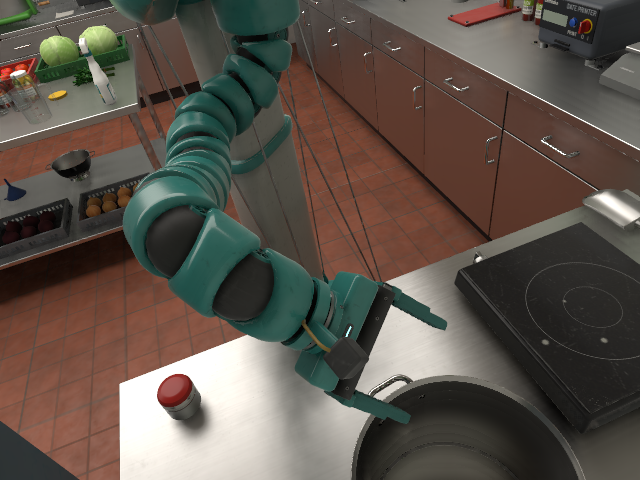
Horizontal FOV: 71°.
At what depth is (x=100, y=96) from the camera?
2.111m

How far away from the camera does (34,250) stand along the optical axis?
7.579 ft

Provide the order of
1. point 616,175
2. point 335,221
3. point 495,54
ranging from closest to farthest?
point 616,175 < point 495,54 < point 335,221

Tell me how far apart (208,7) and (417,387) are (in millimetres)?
857

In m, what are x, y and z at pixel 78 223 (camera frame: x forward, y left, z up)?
(2.325, 1.262, 0.086)

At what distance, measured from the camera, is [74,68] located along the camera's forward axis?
8.138ft

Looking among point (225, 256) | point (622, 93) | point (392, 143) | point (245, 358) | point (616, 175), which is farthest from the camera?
point (392, 143)

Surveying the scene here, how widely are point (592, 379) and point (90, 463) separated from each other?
177.0 centimetres

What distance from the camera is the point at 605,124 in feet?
4.250

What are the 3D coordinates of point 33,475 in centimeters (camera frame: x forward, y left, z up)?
(94.7, 61.0, -50.2)

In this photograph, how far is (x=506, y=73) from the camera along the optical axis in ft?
5.367

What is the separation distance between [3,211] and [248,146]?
2.263 m

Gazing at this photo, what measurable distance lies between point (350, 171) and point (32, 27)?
9.273ft

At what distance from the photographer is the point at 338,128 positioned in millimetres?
3344

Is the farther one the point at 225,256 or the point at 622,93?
the point at 622,93

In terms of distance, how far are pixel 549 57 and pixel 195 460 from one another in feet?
5.827

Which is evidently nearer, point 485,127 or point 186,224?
point 186,224

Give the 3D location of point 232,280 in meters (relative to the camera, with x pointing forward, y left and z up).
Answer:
(0.364, 0.072, -0.033)

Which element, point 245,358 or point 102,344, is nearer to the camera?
point 245,358

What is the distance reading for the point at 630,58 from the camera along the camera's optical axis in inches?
55.07

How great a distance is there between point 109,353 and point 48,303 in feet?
1.993

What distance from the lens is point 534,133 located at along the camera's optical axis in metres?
1.562

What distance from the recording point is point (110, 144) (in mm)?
3745
